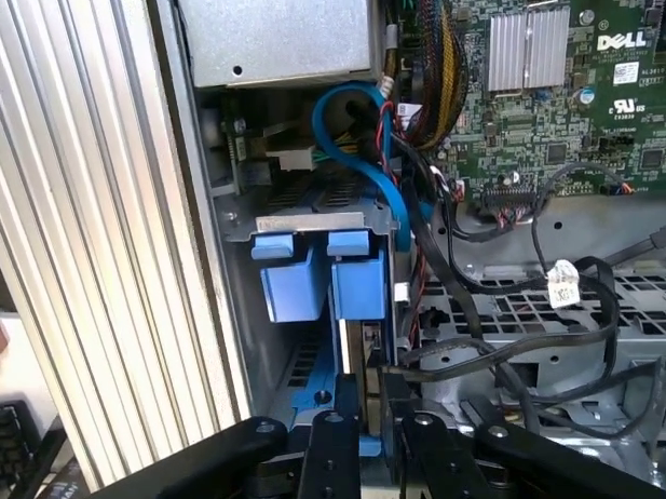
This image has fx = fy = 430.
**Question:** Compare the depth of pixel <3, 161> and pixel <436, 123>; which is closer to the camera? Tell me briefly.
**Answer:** Comparing pixel <3, 161> and pixel <436, 123>, the smaller distance from the camera belongs to pixel <436, 123>.

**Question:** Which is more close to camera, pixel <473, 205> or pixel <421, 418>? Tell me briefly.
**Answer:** Comparing pixel <473, 205> and pixel <421, 418>, the smaller distance from the camera belongs to pixel <421, 418>.

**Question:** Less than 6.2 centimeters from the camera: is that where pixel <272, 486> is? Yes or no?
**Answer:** No

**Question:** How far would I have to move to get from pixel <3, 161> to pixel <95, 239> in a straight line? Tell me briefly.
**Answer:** Going straight from pixel <3, 161> to pixel <95, 239> covers 9.5 centimeters.

